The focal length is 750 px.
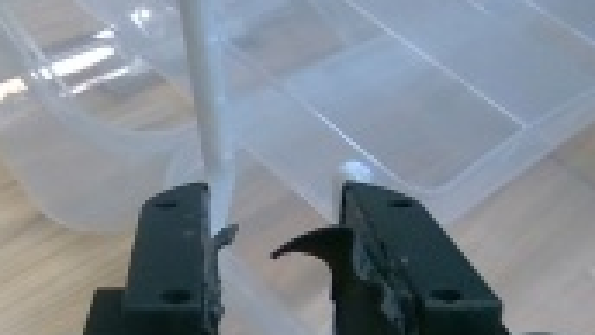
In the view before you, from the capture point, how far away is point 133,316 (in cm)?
8.0

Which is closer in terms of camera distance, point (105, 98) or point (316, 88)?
point (316, 88)

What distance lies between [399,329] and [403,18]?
9.43 inches

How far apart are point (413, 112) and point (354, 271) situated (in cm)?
17.2

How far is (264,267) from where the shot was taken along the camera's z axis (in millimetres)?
357

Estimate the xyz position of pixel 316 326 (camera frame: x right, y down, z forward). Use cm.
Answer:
(0.8, 7.3, 34.2)

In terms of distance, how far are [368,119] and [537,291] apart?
18.8cm

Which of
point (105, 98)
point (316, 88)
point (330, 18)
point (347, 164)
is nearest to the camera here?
point (347, 164)

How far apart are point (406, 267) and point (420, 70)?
0.680 ft

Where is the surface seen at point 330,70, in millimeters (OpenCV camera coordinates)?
(11, -34, 280)

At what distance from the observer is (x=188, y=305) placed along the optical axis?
0.081 m

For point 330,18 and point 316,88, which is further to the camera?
point 330,18

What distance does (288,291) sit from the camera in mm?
352

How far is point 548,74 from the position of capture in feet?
1.015

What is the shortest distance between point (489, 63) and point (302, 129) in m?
0.104

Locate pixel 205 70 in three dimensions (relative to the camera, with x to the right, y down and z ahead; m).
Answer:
(-0.027, -0.027, 0.217)

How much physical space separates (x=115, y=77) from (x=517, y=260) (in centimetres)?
24.3

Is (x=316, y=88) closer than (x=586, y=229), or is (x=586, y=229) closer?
(x=316, y=88)

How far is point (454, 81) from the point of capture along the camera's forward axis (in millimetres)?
286

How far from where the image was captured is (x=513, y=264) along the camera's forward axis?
1.342 ft

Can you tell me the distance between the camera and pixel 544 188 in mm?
466

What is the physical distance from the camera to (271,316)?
21.3 centimetres

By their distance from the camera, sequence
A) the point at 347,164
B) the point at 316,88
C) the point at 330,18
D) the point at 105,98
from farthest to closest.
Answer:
the point at 105,98 → the point at 330,18 → the point at 316,88 → the point at 347,164
